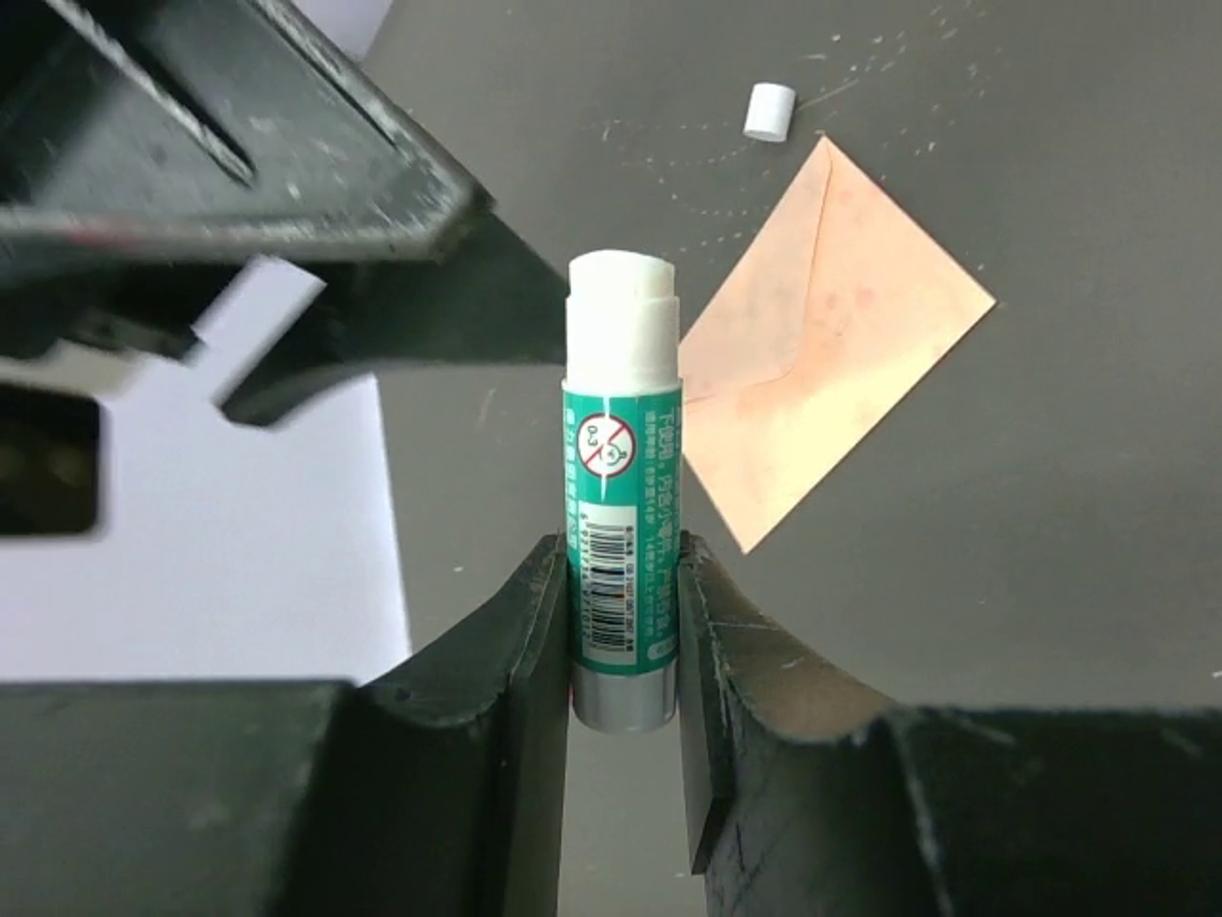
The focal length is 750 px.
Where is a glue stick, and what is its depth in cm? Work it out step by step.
Position in the image: (621, 383)
Edges: (622, 253), (622, 732)
Size in the image = 732 - 253 = 479 px
Real size: about 7.7 cm
Distance from the camera = focal length * real size / size in the image = 750 * 7.7 / 479 = 12.1 cm
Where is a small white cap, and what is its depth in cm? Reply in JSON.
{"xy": [770, 109], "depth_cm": 33.7}
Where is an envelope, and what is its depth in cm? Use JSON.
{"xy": [842, 304], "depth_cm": 32.2}
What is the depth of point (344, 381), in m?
0.220
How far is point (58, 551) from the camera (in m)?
0.576
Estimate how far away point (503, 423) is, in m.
0.553
